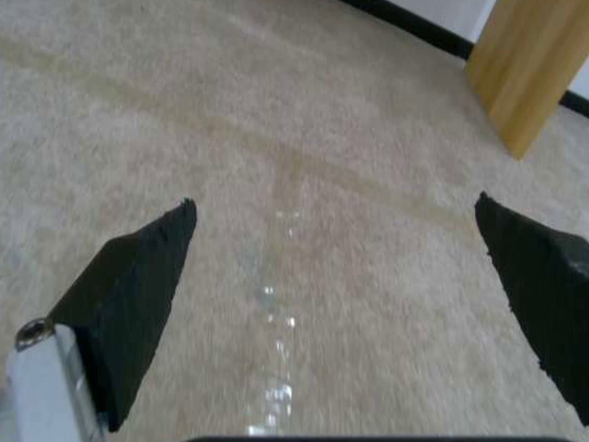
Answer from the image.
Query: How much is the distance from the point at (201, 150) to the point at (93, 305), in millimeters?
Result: 458
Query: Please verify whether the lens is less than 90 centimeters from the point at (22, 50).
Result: yes
